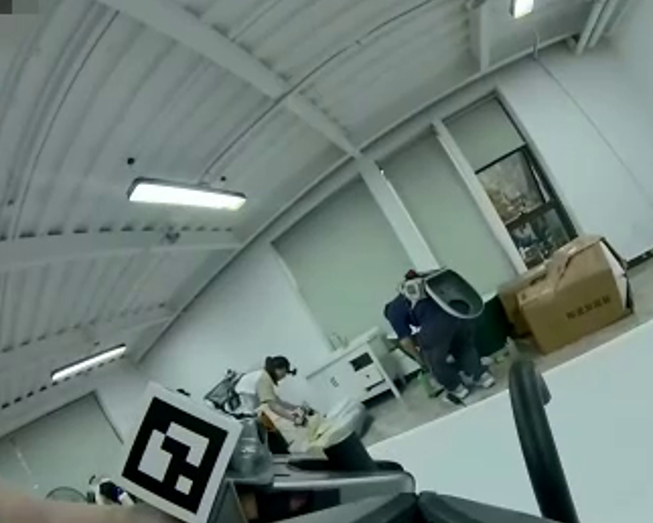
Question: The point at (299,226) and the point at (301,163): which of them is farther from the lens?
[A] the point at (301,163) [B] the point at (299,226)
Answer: B

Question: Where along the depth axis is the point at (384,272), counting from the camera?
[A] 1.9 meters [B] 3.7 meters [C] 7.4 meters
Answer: B

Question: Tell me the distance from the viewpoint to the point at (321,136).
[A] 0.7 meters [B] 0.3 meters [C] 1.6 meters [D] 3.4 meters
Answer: D

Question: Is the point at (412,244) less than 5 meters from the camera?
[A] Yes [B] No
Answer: A

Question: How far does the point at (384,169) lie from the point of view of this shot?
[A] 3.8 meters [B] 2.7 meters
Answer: A

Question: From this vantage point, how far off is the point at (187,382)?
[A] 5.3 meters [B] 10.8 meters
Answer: A

